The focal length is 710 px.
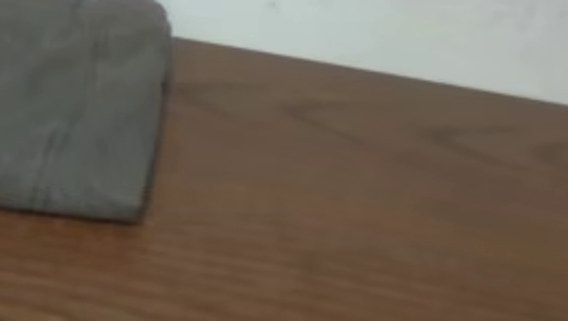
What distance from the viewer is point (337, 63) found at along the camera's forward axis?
24.33 inches

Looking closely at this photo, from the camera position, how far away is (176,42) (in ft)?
1.942

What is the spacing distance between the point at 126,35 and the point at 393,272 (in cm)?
25.9

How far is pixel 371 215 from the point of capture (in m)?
0.434

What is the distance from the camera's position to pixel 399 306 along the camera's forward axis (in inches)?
14.53

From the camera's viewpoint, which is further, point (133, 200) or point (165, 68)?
point (165, 68)

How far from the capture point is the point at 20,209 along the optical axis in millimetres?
374

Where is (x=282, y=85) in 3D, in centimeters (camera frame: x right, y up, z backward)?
(-0.1, 6.0, -56.3)

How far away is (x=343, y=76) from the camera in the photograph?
0.597m

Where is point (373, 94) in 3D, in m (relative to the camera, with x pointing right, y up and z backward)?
(0.074, 0.054, -0.580)

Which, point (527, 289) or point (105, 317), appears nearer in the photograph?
point (105, 317)

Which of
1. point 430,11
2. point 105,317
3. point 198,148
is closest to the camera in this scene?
point 105,317

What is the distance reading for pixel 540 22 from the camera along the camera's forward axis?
602 mm

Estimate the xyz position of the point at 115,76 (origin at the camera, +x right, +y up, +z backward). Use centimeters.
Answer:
(-11.2, 5.6, -47.2)

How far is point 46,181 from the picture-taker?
37.3 centimetres

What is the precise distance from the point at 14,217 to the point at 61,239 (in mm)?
30

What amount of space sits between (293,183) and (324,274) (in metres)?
0.084

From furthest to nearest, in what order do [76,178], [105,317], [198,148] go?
[198,148] > [76,178] > [105,317]

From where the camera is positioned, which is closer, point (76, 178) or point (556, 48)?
point (76, 178)

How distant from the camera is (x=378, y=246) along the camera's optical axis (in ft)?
1.343

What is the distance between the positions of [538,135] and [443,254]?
0.694 feet

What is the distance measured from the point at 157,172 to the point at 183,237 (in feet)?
0.201
